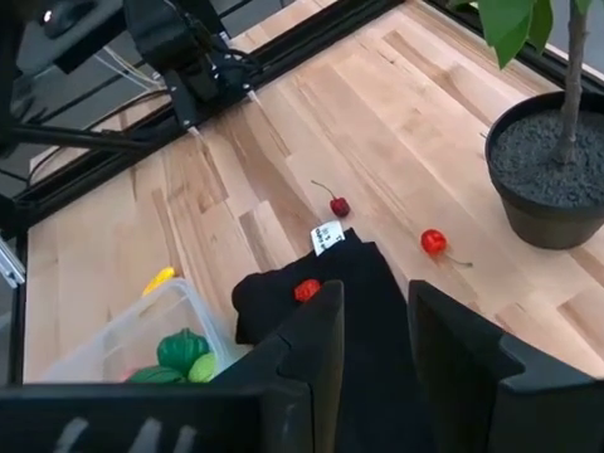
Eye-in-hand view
1. What is the distance between the camera and the black cloth near (360, 283)?
a. 838 mm b. 406 mm c. 1731 mm d. 196 mm
b. 406 mm
2. Quick one: depth of pixel (279, 181)?
a. 1154 mm b. 537 mm c. 2479 mm
b. 537 mm
3. Is pixel (580, 127) at a shallower depth than pixel (301, 237)?
a. No b. Yes
b. Yes
4. Report the depth difference of pixel (98, 107) with respect to pixel (574, 308).
a. 2360 mm b. 1213 mm
a. 2360 mm
